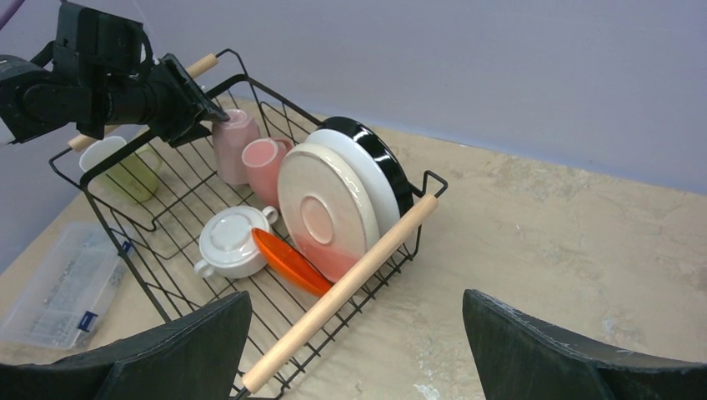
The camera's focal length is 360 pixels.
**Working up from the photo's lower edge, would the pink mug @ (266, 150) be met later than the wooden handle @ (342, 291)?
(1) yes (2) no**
(1) yes

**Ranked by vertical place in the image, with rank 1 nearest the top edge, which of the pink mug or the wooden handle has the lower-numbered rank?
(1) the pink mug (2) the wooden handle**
(1) the pink mug

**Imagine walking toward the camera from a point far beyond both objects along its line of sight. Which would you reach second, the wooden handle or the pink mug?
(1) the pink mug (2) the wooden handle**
(2) the wooden handle

